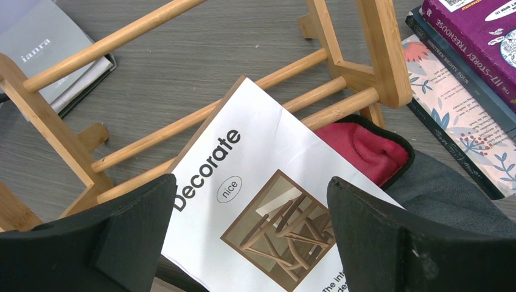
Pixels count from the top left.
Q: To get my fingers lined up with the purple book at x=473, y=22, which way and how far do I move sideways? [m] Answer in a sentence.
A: The lateral shift required before the jaws line up with the purple book at x=473, y=22 is 0.223 metres to the right.
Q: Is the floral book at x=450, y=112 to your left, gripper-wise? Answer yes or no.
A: no
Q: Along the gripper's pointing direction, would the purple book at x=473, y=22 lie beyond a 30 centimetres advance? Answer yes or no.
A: no
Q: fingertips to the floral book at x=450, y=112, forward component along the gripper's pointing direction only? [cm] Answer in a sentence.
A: The remaining forward travel before the fingers are even with the floral book at x=450, y=112 is 12.6 centimetres.
